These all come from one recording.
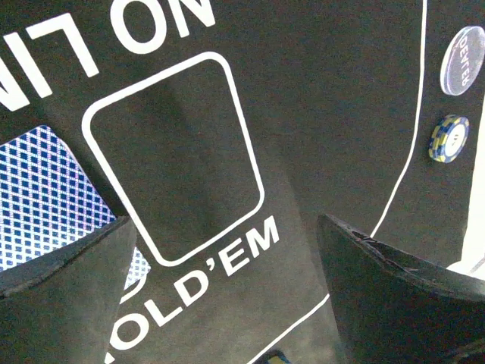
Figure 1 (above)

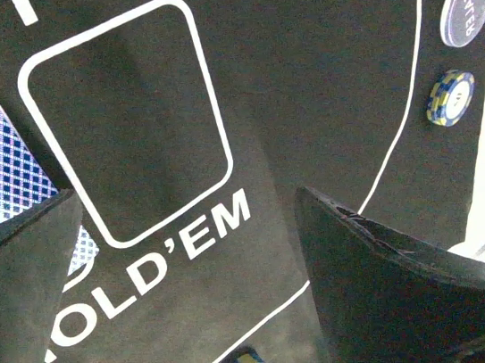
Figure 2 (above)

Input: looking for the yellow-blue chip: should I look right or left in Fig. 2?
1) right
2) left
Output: 1
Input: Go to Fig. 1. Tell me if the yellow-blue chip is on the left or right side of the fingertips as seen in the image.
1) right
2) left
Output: 1
